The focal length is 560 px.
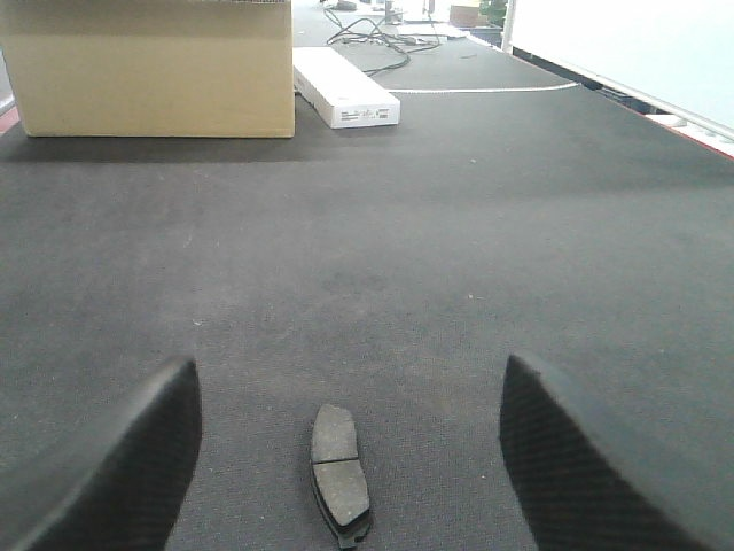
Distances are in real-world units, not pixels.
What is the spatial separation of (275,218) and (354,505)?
1.435 ft

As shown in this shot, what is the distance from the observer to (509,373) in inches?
4.74

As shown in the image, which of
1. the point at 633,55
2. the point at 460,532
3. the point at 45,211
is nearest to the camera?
the point at 460,532

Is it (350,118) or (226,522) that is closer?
(226,522)

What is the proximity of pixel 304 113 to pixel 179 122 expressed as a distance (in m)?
0.273

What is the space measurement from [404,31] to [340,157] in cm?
141.2

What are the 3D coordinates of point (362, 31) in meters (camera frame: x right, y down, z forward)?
(0.037, -0.821, 2.141)

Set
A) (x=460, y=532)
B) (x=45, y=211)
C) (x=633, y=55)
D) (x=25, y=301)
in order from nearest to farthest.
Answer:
(x=460, y=532) → (x=25, y=301) → (x=45, y=211) → (x=633, y=55)

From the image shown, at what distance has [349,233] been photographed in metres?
0.703

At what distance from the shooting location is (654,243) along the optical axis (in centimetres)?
70.3

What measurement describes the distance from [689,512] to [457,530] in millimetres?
323

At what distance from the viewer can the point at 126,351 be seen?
19.47 inches

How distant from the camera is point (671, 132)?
3.632ft

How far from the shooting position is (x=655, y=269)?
0.648 m

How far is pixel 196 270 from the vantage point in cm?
61.4

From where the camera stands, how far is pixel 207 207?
754mm

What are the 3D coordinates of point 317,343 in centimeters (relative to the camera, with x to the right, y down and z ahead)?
(-3.3, 8.5, 51.3)

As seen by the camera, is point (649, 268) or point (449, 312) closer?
point (449, 312)

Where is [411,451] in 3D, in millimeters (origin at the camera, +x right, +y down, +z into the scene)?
(42, 146, 410)

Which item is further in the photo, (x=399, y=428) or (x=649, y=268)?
(x=649, y=268)

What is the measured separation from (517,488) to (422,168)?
32.17 inches

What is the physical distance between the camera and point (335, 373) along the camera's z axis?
479mm

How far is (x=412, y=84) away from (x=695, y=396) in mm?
1088
